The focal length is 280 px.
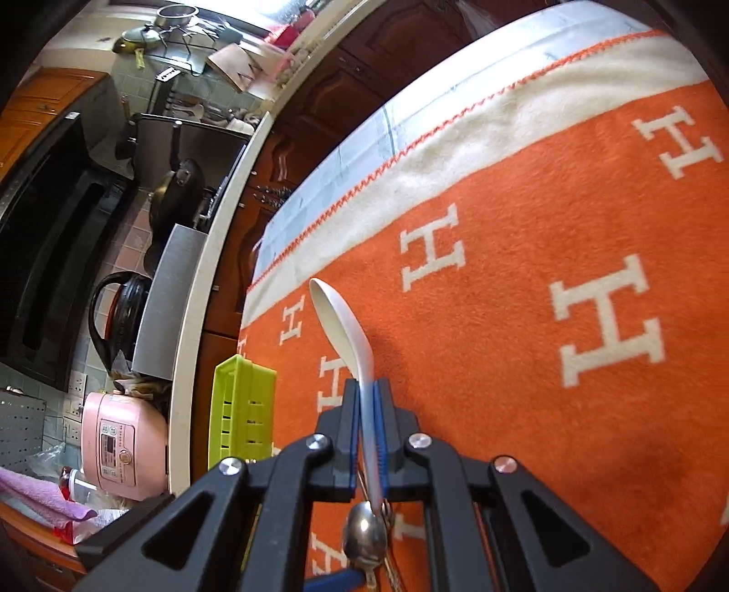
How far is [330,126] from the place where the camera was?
851 mm

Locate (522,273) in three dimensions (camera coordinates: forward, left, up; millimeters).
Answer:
(113, -72, 19)

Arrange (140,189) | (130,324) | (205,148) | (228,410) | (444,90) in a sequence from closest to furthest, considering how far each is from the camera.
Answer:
(444,90), (228,410), (130,324), (205,148), (140,189)

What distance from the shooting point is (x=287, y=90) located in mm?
690

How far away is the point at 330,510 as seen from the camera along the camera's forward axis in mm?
164

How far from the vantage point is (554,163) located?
0.106 m

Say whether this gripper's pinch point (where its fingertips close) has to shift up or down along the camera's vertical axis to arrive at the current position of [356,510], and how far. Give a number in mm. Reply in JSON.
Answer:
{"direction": "down", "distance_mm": 79}

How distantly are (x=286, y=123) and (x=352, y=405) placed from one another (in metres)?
1.052

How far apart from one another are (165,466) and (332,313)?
22.01 inches

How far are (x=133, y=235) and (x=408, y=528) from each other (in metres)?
1.277

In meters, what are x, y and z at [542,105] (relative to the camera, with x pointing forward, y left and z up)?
(0.112, -0.112, 0.132)

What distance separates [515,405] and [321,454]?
0.080 m

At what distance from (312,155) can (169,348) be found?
2.528 ft

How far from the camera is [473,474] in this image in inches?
2.63

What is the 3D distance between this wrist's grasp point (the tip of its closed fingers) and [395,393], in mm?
30

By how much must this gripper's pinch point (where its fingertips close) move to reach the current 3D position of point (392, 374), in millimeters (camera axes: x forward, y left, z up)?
(30, -14, 1)

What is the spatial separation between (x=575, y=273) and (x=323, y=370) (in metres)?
0.183

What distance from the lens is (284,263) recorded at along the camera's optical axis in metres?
0.348

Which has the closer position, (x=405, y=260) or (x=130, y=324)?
(x=405, y=260)

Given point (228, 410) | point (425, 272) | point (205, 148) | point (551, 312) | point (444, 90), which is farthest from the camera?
point (205, 148)

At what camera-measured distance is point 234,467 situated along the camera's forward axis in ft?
0.207

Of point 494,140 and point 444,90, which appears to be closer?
point 494,140

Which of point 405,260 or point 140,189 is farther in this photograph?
point 140,189

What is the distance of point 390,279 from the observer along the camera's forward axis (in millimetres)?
183

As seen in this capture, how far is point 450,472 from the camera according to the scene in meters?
0.064

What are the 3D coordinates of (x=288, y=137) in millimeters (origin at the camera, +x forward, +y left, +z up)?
(800, 267, 612)

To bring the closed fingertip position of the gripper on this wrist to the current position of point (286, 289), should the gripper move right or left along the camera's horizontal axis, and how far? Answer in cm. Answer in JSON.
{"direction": "left", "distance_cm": 9.4}
